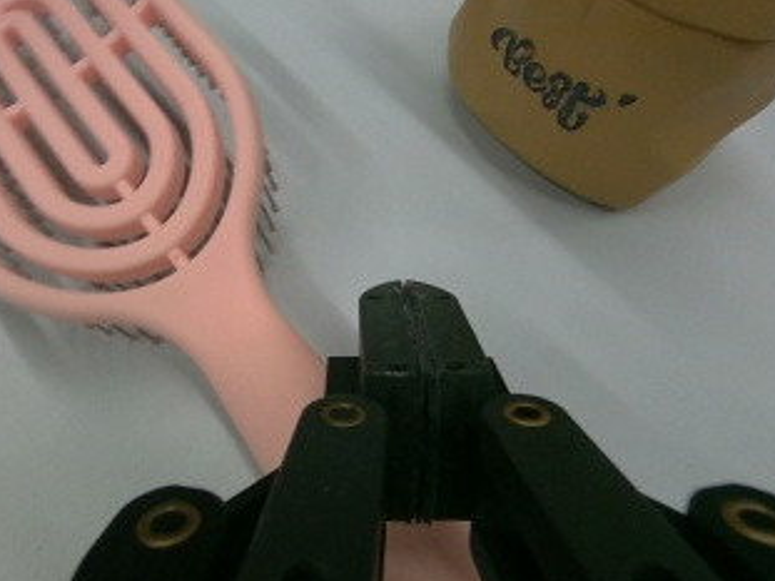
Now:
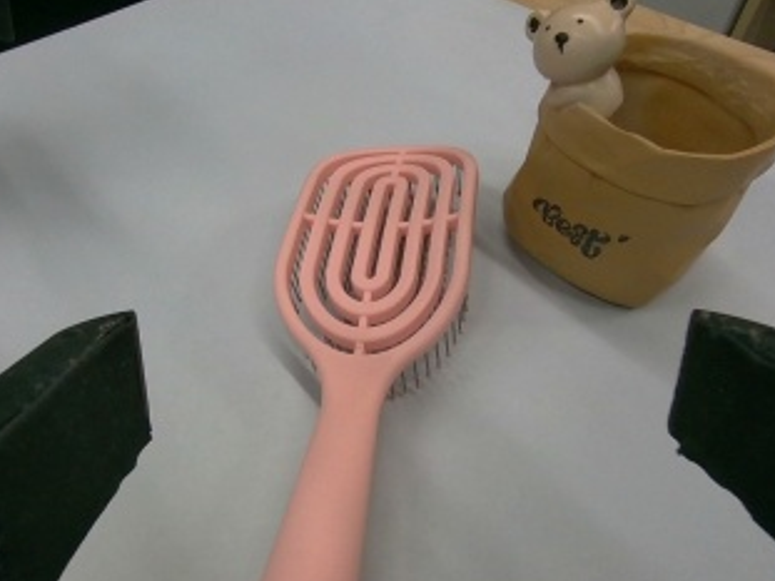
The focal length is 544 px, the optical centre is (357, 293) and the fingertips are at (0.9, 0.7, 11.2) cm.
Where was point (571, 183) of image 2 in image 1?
[560, 0]
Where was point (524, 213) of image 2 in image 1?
[477, 53]
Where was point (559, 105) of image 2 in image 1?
out of view
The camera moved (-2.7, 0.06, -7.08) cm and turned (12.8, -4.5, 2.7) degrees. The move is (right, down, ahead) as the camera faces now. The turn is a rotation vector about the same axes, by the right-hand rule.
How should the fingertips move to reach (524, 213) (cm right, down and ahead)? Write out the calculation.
In image 1: (477, 53)
Lens distortion: small
Without the rotation = (477, 53) rotated by (-12.8, 4.5, -2.7) degrees = (505, 178)
Parallax in y = 178 - 213 = -35 px
Pixels from centre = 178 - 293 = -115 px
Depth = (focal length * move down - pixels from centre * move ahead) / parallax = (544 * 0.06 - (-115) * (-7.08)) / (-35) = (32.64 - 814.2) / (-35) = -781.56 / (-35) = 22.3 cm
Right of the camera = (x - centre x) * depth / focal length = (524 - 357) * 22.3 / 544 = 6.8 cm
Down from the camera = (y - centre y) * depth / focal length = (213 - 293) * 22.3 / 544 = -3.3 cm
Offset = (right, down, depth) - fingertips = (6.8, -3.3, 22.3) - (0.9, 0.7, 11.2) = (5.9, -4.0, 11.1) cm
Between the fingers? no
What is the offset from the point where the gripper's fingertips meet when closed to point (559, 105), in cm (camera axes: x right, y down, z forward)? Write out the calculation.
In image 1: out of view, so can't triangulate
Depth ≈ 18.2 cm
Right of the camera = (x - centre x) * depth / focal length = (559 - 357) * 18.2 / 544 = 6.8 cm
Down from the camera = (y - centre y) * depth / focal length = (105 - 293) * 18.2 / 544 = -6.3 cm
Offset = (right, down, depth) - fingertips = (6.8, -6.3, 18.2) - (0.9, 0.7, 11.2) = (5.9, -7.0, 7.0) cm
Between the fingers? no
